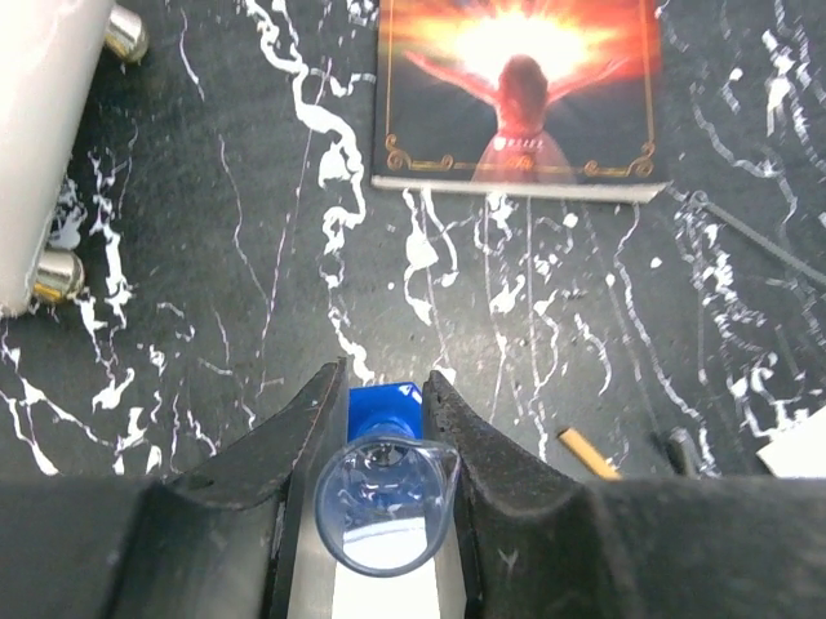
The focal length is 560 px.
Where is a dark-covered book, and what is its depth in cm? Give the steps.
Position in the image: (518, 78)
Opposite edges: (377, 100), (653, 100)
Apparent span = 653 - 377 = 276 px
Physical span ≈ 14.1 cm
Depth = focal length * physical span / apparent span = 560 * 14.1 / 276 = 28.6 cm
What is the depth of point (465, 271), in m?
0.276
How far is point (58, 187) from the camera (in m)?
0.193
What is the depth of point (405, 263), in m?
0.274
